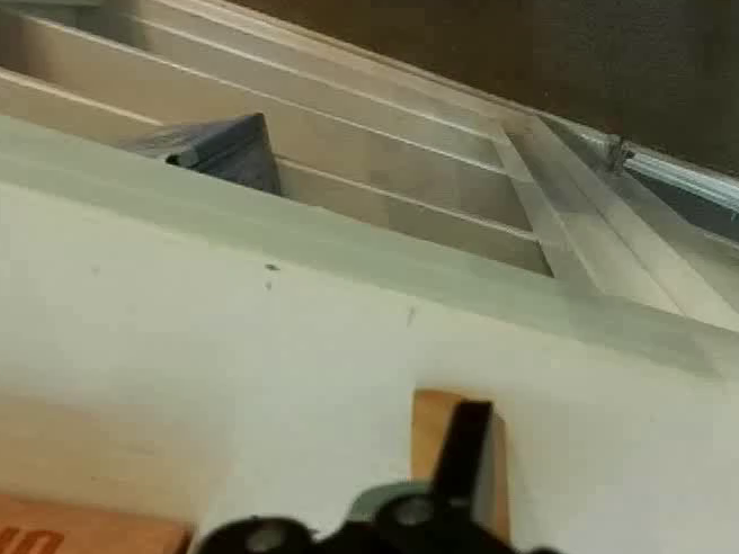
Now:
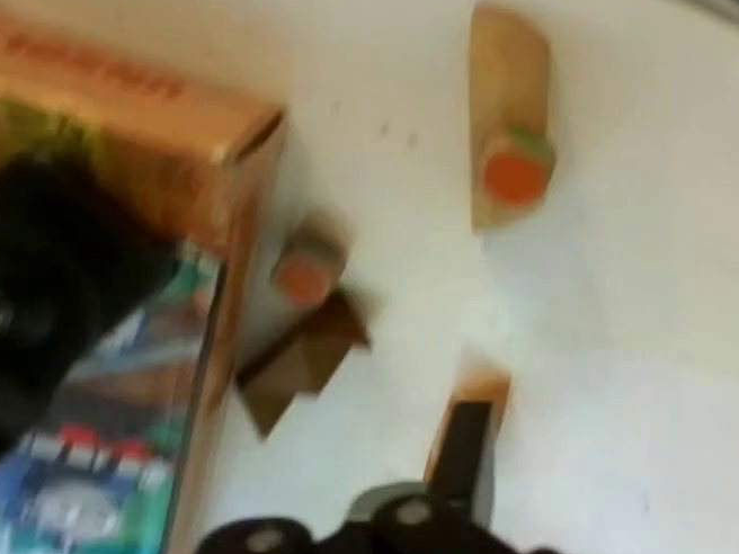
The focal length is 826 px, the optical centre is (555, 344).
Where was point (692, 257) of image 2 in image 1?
out of view
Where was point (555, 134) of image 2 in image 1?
[514, 511]
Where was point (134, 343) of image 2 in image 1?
out of view
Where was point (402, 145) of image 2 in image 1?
hidden
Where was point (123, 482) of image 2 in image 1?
out of view
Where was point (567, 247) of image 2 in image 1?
out of view
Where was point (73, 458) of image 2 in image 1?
out of view
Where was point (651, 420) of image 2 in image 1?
out of view
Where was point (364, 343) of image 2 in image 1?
out of view
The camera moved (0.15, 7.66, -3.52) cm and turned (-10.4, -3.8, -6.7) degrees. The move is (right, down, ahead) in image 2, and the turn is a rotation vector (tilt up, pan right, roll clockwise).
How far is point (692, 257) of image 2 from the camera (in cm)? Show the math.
Match in image 1: out of view, so can't triangulate
Estimated depth ≈ 30.8 cm
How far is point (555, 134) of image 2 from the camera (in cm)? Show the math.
Match in image 1: (514, 511)
Lens distortion: small
Without the rotation = (514, 511) rotated by (10.4, 3.8, 6.7) degrees = (559, 356)
Disparity in y = 356 - 134 = 222 px
Pixels from centre = 356 - 344 = 12 px
Depth = (focal length × move down - pixels from centre × move ahead) / disparity = (826 × 7.66 - 12 × (-3.52)) / 222 = (6327.16 - (-42.24)) / 222 = 6369.4 / 222 = 28.7 cm
